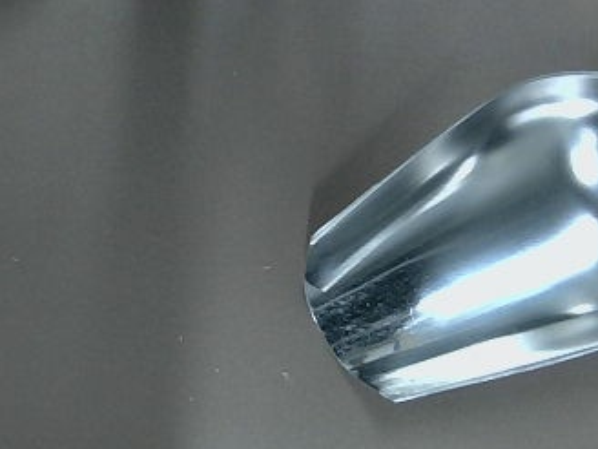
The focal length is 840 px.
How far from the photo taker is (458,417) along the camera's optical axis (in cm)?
33.0

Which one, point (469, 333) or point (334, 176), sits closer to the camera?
point (469, 333)

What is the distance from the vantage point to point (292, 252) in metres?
0.331

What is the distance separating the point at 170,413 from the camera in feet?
1.073

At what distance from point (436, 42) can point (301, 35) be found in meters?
0.053

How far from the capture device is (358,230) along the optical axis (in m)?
0.311

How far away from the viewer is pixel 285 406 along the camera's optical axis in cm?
32.8

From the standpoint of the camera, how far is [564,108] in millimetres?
303

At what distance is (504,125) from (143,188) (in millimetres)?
138

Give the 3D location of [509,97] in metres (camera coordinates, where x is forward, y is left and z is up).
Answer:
(0.301, -0.074, 0.045)

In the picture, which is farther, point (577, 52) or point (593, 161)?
point (577, 52)

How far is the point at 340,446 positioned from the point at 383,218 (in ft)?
0.303

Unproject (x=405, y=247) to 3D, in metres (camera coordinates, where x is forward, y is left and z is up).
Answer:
(0.310, -0.039, -0.008)

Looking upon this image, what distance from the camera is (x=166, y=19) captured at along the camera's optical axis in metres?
0.333

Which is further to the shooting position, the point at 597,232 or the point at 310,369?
the point at 310,369

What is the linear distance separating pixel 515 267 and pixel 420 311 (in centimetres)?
3.8

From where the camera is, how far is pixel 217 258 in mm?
330

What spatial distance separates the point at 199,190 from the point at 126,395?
0.085 metres

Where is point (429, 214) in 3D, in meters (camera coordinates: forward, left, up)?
(0.307, -0.047, 0.004)

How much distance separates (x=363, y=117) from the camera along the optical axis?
33.3 centimetres

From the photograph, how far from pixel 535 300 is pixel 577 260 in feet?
0.068
